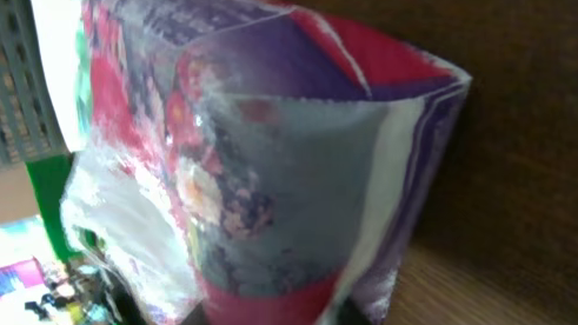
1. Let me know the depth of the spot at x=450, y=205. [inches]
3.7 inches
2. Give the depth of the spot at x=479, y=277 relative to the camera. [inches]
3.6 inches
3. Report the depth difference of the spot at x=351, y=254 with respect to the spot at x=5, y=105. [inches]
-16.5 inches
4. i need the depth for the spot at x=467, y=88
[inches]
3.3 inches
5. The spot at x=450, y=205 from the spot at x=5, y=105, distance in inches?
23.3 inches
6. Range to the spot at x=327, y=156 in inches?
2.7 inches
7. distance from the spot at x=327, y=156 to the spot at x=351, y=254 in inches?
1.0 inches
